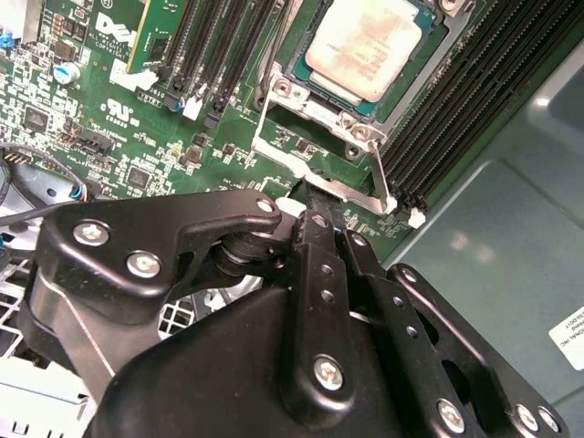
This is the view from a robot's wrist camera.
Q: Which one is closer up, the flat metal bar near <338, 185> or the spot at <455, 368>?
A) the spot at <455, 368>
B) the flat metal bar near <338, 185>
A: A)
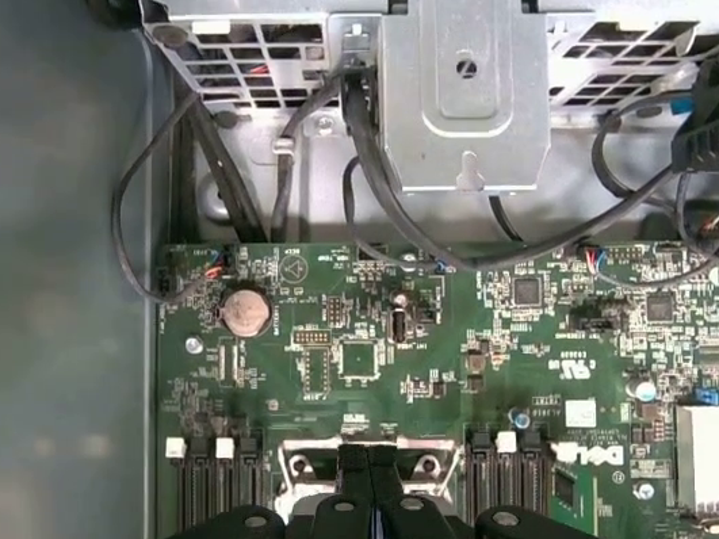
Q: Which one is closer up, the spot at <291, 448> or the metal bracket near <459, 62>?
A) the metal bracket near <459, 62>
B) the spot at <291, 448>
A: A)
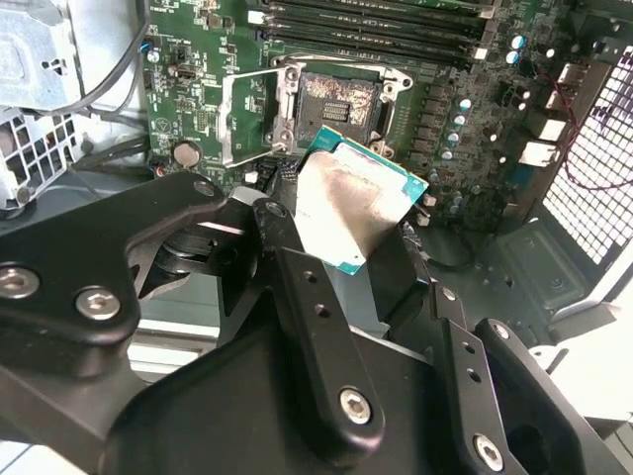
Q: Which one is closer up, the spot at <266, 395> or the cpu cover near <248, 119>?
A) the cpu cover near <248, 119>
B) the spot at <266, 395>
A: B)
